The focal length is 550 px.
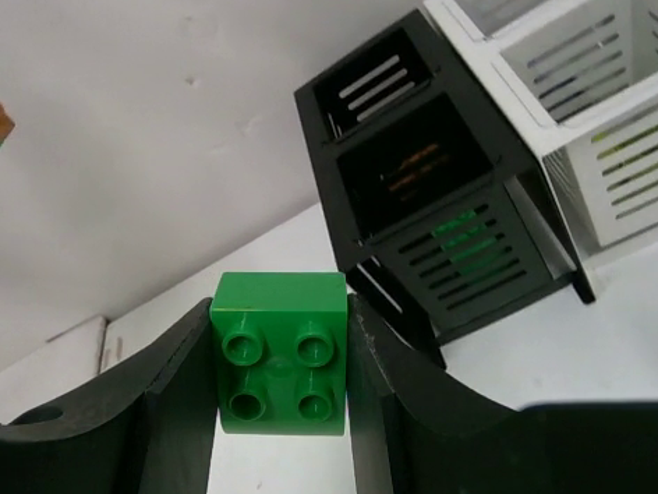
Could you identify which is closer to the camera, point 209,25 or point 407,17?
point 407,17

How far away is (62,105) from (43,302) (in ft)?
0.853

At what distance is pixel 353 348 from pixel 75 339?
0.595m

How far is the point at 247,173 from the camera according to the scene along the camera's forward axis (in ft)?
1.675

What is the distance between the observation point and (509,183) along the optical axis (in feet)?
0.886

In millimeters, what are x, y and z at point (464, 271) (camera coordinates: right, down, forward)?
(76, 14, 312)

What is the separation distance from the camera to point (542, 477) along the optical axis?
0.113 feet

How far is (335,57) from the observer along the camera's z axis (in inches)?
17.52

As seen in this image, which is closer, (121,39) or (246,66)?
(121,39)

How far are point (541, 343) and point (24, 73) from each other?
42.0 centimetres

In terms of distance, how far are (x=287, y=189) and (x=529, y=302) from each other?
0.257 m

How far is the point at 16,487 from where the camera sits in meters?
0.047

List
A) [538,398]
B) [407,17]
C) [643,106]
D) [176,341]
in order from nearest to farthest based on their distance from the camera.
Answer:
[176,341] < [643,106] < [538,398] < [407,17]

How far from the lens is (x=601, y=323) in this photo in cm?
32.9

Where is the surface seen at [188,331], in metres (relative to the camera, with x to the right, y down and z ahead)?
(-0.030, 0.018, 0.115)

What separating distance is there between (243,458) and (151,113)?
0.937ft

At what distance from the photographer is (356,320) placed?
0.123 m

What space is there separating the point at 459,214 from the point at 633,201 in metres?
0.104

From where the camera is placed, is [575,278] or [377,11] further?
[377,11]

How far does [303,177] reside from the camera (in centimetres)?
52.3

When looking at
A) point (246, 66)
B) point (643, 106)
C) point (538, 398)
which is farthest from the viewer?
point (246, 66)

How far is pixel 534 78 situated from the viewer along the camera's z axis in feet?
1.062

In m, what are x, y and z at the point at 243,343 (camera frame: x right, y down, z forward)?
(-0.020, 0.022, 0.128)
